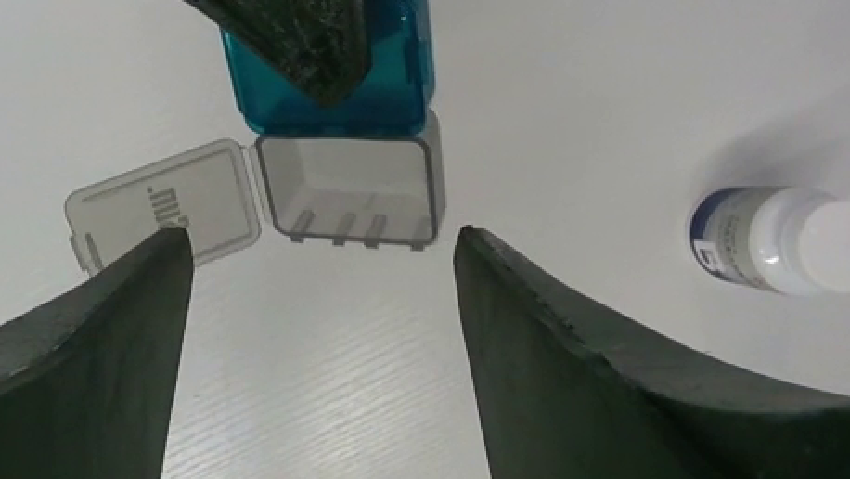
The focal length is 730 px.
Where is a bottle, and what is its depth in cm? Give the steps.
Position in the image: (787, 240)
Edge pixels: (786, 293), (791, 188)
Size in pixels = sqrt((791 - 786)^2 + (293 - 188)^2) = 105 px
True size ≈ 4.7 cm
Distance from the camera = focal length * true size / size in pixels = 730 * 4.7 / 105 = 32.7 cm
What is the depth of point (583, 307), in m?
0.10
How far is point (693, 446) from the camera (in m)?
0.05
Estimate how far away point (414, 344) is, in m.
0.38
